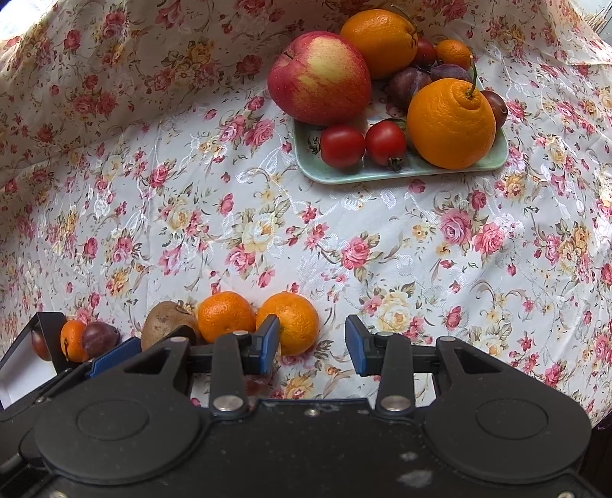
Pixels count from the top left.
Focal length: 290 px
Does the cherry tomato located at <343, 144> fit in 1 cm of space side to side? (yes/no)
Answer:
no
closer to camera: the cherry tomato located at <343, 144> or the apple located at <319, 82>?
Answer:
the apple
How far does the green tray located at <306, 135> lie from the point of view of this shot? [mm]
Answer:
about 209 mm
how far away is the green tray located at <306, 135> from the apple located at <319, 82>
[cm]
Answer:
about 5.5 cm
